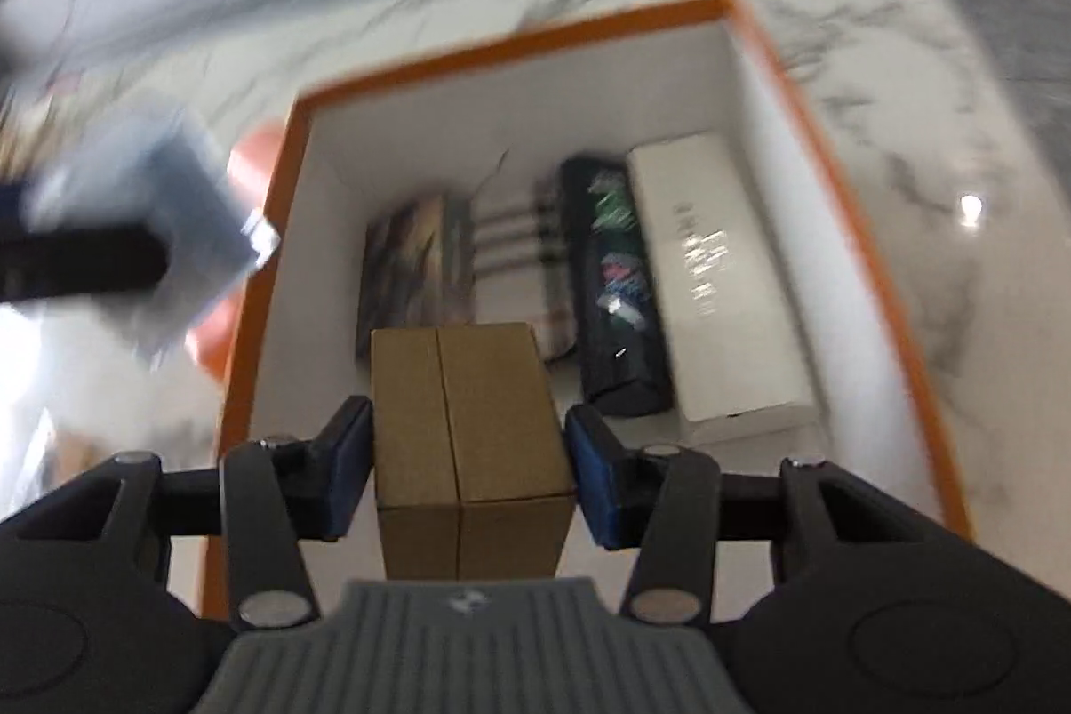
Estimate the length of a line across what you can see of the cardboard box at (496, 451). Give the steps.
Actual span ~ 3.5 cm
Opposite edges: (376, 457), (563, 449)
Span in the image = sqrt((563 - 376)**2 + (457 - 449)**2) = 187 px
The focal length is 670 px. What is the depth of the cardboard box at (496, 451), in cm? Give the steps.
Distance = focal length * actual span / span in the image = 670 * 3.5 / 187 = 12.5 cm
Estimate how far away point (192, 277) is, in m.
0.15
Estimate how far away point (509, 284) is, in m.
0.32
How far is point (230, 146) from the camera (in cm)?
52.1
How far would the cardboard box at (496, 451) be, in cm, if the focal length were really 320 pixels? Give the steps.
Distance = focal length * actual span / span in the image = 320 * 3.5 / 187 = 6.0 cm
